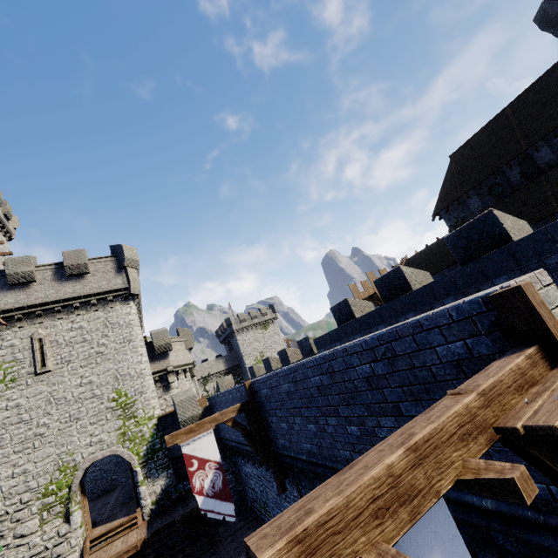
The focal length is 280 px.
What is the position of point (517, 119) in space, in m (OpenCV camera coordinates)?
(21.62, -14.43, 25.30)

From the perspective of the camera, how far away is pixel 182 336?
26781 millimetres

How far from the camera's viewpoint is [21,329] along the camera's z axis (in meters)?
17.5

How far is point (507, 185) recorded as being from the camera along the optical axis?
25.5 metres

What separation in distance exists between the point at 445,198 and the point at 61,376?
123 feet

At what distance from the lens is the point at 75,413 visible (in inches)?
661

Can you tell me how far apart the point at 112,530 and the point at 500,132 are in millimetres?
42655

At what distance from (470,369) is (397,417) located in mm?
1802

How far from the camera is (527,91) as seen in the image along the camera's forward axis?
82.8 ft

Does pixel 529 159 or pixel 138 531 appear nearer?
pixel 138 531

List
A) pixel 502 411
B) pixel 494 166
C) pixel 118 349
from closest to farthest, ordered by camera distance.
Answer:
pixel 502 411 → pixel 118 349 → pixel 494 166

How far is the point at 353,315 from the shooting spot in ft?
37.7

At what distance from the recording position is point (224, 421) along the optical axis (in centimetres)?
1032

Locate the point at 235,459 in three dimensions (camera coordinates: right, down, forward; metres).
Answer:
(-2.76, 11.51, 17.84)

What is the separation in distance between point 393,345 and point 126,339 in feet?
64.6

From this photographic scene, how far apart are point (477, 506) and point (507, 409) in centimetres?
281

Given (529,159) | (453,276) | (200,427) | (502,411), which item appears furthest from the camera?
(529,159)

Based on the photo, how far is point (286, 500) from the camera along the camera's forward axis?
37.9 ft

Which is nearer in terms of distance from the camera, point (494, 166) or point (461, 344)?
point (461, 344)

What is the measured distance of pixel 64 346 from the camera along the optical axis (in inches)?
707

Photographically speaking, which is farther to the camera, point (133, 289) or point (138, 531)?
point (133, 289)

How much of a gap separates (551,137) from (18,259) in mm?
40518

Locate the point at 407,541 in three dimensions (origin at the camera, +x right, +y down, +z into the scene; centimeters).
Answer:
(87, 177, 188)
